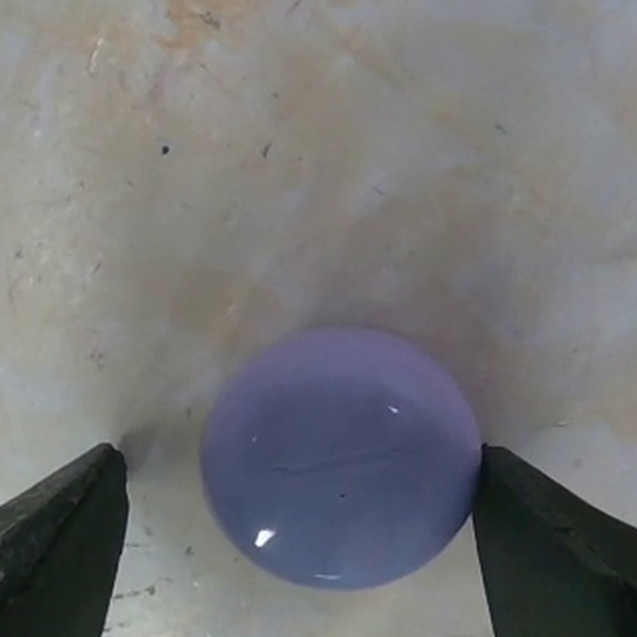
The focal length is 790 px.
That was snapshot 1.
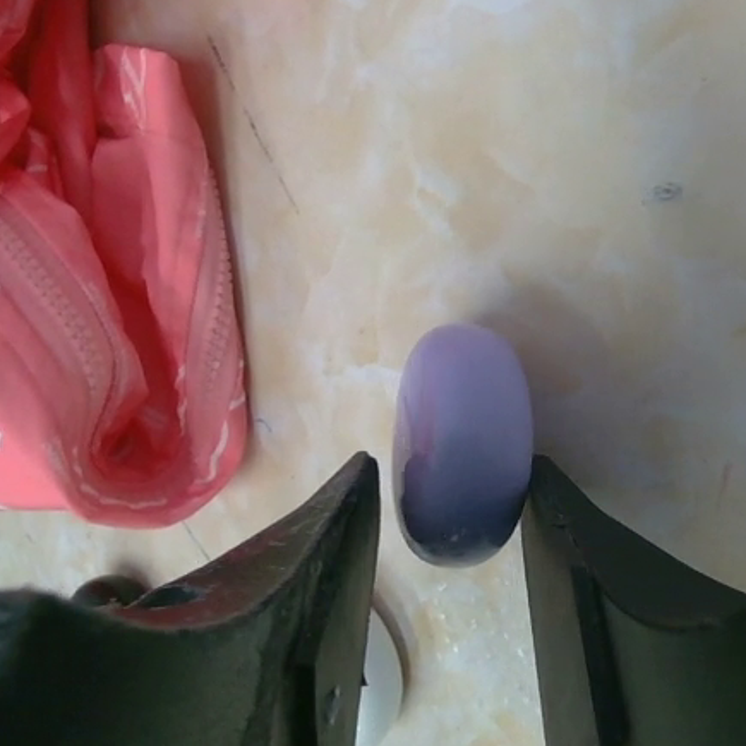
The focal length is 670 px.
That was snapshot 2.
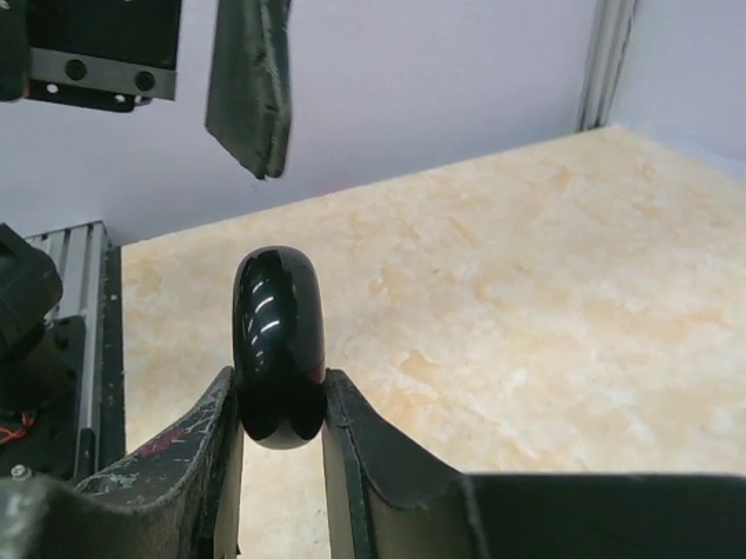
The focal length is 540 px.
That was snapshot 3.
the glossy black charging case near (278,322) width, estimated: 2.0 cm
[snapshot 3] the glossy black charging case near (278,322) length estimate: 4.8 cm
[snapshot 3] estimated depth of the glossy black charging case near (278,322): 11.6 cm
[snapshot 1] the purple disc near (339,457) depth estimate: 12.9 cm
